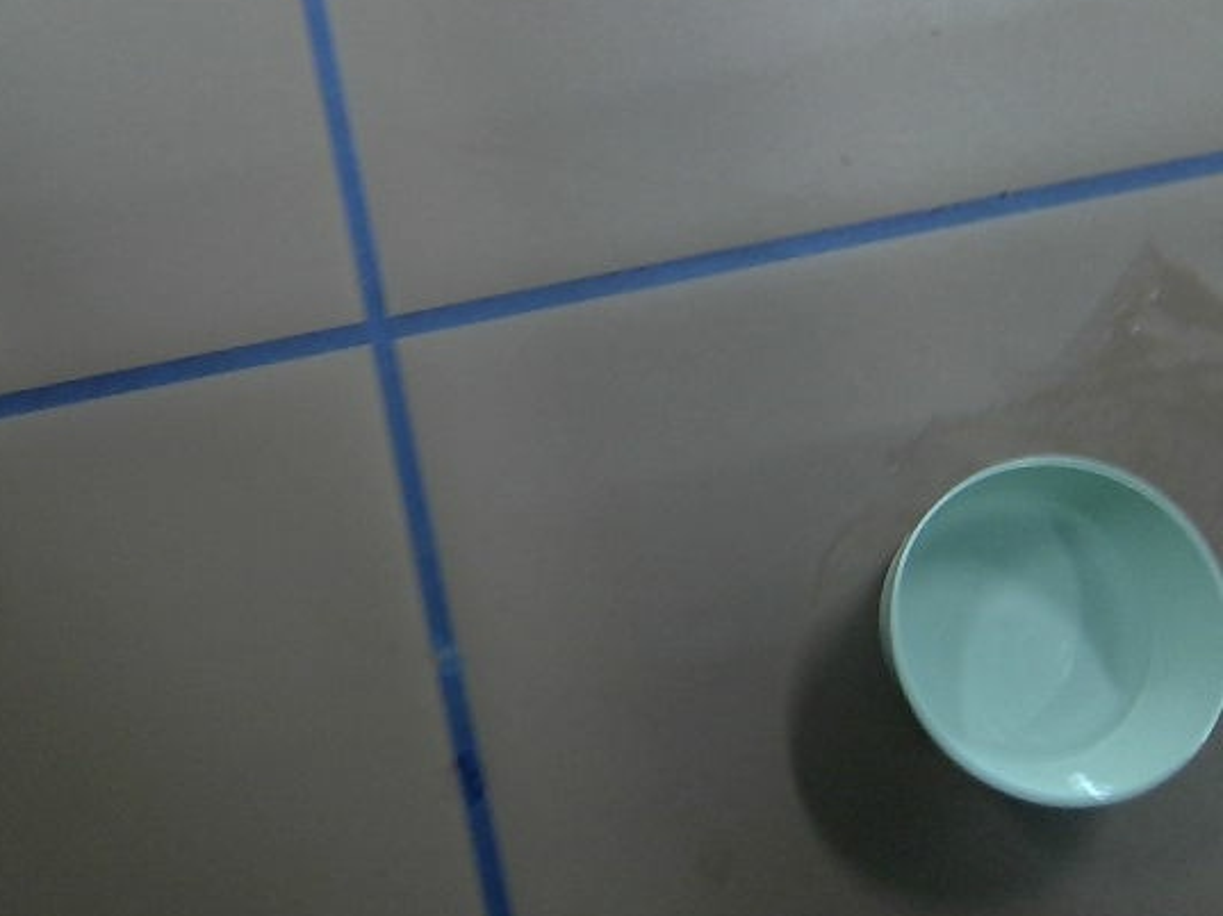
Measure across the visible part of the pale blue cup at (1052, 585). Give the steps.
Physical size: about 12.2 cm
Opposite edges: (1052, 456), (1052, 805)
Size in pixels = 805 - 456 = 349 px
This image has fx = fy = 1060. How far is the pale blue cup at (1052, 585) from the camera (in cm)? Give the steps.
Distance = focal length * physical size / size in pixels = 1060 * 12.2 / 349 = 37.1 cm
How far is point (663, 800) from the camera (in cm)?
40.1
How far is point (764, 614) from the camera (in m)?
0.412
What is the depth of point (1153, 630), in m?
0.398
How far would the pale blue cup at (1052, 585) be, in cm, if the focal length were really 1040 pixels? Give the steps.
Distance = focal length * physical size / size in pixels = 1040 * 12.2 / 349 = 36.4 cm
